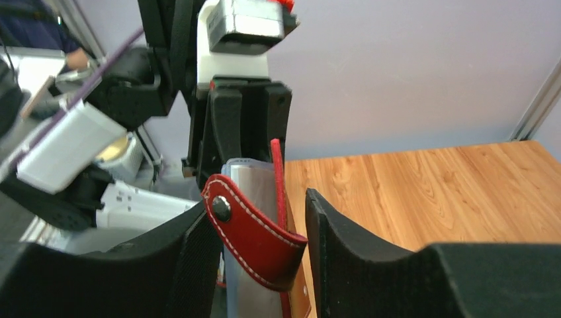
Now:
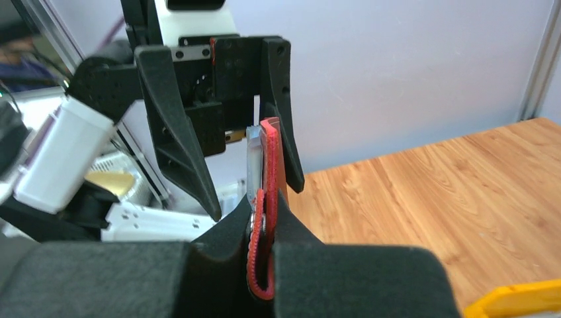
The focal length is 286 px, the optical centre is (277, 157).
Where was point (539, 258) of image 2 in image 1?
hidden
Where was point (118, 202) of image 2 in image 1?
[113, 183]
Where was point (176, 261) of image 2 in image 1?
on the gripper
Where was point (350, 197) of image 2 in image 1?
[338, 192]
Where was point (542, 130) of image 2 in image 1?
[531, 154]
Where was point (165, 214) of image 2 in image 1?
[157, 198]
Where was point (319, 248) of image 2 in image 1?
on the gripper
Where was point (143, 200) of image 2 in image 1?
[135, 162]
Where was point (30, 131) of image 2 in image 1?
[25, 95]
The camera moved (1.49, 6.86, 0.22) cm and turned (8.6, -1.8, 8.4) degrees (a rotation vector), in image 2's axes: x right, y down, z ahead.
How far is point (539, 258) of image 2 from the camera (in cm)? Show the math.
Same point in image 1: hidden, so can't triangulate
Depth ≈ 46.6 cm
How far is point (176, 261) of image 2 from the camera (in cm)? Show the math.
Same point in image 1: it moves with the camera, so can't triangulate
Depth ≈ 3.4 cm
